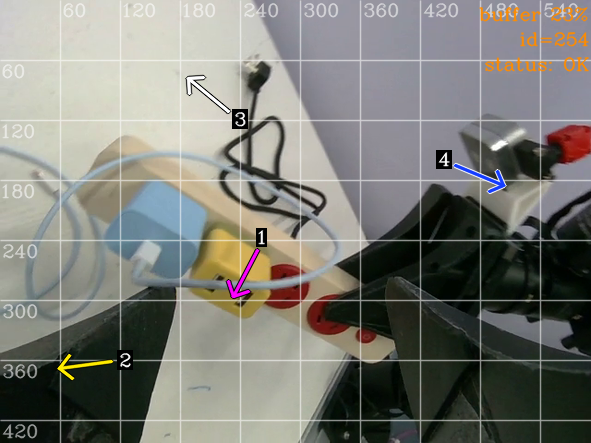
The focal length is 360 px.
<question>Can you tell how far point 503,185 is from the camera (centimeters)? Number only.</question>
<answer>23.1</answer>
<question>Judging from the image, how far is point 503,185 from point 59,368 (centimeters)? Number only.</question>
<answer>24.6</answer>
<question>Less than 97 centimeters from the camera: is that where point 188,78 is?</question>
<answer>yes</answer>
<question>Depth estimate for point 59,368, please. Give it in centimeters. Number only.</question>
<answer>7.4</answer>
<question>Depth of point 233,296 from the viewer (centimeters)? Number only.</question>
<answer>18.9</answer>
